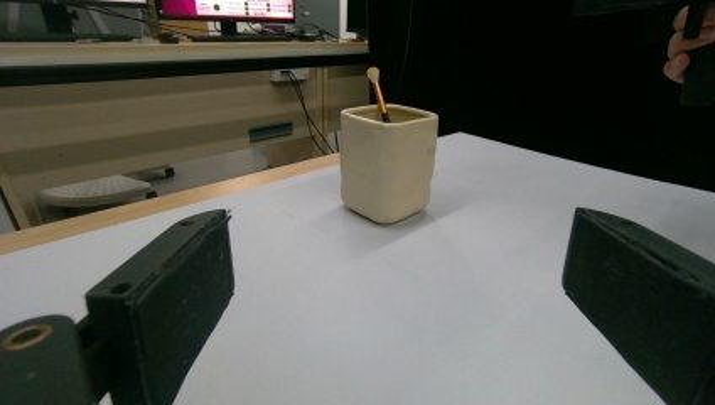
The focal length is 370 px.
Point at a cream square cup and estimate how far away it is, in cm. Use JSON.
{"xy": [388, 149], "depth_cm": 34.1}
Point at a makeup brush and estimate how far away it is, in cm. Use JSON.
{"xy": [383, 113], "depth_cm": 41.0}
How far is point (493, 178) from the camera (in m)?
0.51
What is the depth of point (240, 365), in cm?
22.3
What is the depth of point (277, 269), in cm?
31.4
